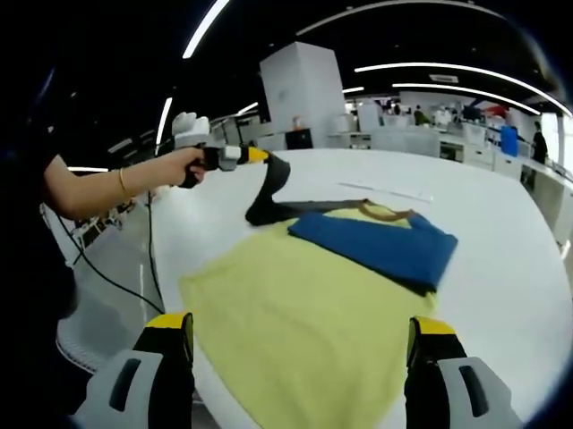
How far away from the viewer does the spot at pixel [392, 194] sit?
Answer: Roughly 45.6 cm.
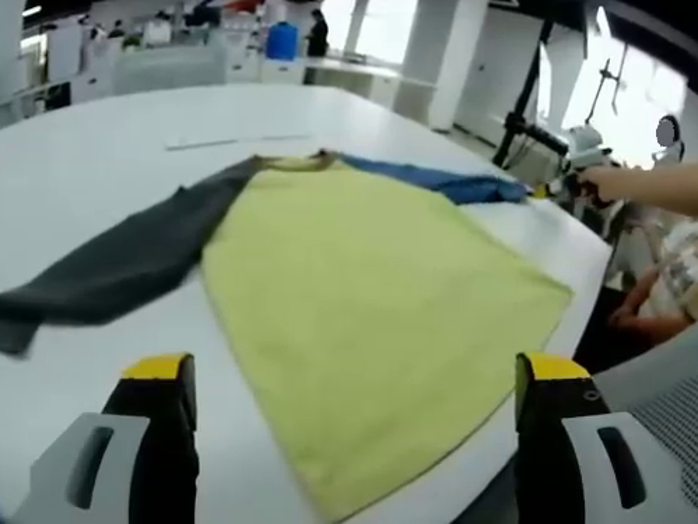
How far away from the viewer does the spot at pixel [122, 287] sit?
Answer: Roughly 19.3 cm.
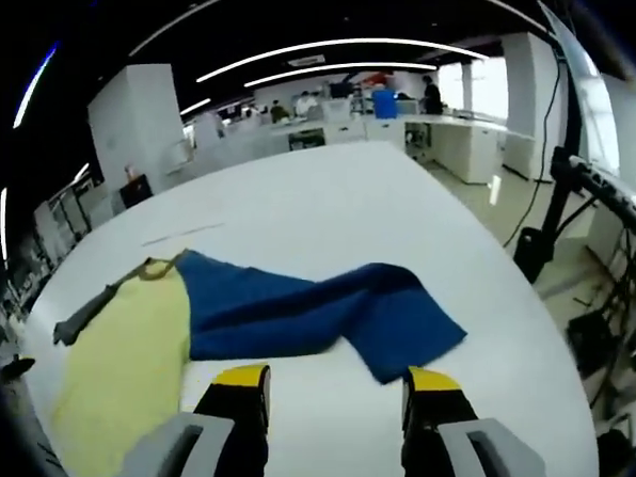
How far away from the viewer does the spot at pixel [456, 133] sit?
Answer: Roughly 225.0 cm.
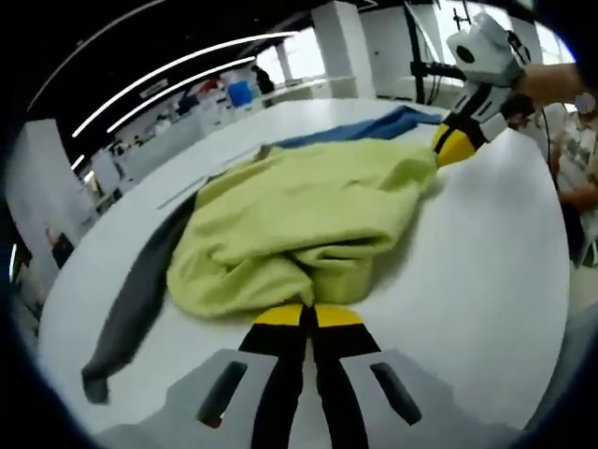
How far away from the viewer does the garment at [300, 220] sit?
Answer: Roughly 13.8 cm.
